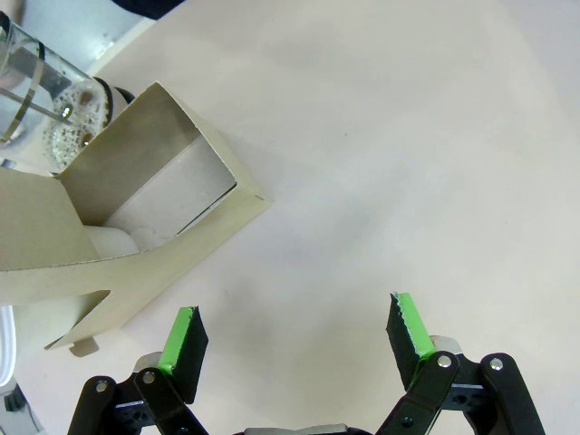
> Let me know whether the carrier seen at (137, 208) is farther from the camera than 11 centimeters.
Yes.
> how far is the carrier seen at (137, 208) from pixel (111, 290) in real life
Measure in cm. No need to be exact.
11 centimeters or so.
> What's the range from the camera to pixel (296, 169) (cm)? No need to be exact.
I'd say 25 centimeters.
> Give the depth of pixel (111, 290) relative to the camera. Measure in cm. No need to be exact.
The depth is 17 centimeters.
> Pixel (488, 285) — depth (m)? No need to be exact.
0.22 meters.
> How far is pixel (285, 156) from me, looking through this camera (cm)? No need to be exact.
Somewhere near 25 centimeters.
